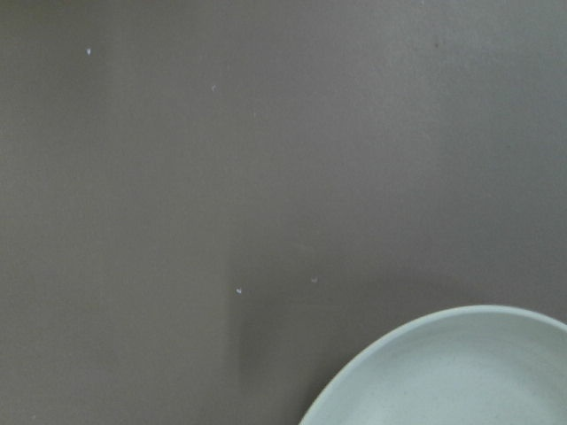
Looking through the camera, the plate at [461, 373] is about 0.202 m away.
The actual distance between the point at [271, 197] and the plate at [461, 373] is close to 0.127 m.
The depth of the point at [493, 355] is 0.203 m.
